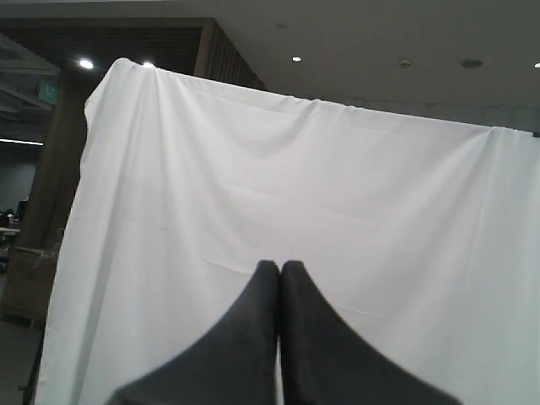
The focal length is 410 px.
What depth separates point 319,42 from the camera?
6.641 ft

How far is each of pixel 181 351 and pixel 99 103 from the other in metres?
0.768

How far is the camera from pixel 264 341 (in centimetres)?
7.5

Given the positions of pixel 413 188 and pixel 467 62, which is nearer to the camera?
pixel 413 188

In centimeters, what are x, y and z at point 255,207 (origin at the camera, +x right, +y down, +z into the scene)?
(-3.6, 5.4, 107.4)

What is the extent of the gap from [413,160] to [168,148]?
25.28 inches

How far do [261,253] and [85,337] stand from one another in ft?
1.814

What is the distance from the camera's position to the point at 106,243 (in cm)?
117.9

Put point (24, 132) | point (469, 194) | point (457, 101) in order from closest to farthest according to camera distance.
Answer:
point (469, 194)
point (457, 101)
point (24, 132)

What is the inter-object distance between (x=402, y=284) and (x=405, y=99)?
5.792 ft

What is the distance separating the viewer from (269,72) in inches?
98.16

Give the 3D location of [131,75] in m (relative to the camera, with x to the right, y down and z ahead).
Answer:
(-0.404, -0.325, 1.227)

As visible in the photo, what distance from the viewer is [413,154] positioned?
1.024 metres

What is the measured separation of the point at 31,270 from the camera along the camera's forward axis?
3.391m

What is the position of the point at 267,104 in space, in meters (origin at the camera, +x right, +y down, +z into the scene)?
(-0.005, -0.214, 1.086)

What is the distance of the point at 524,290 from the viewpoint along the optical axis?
967mm

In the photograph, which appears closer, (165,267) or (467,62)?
(165,267)

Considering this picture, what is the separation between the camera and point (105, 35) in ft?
7.958

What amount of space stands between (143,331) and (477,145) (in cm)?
98.3

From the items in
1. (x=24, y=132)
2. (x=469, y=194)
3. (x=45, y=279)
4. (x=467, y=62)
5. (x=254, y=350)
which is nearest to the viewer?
(x=254, y=350)

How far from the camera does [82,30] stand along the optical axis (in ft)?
7.981

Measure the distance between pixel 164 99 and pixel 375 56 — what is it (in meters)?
1.274
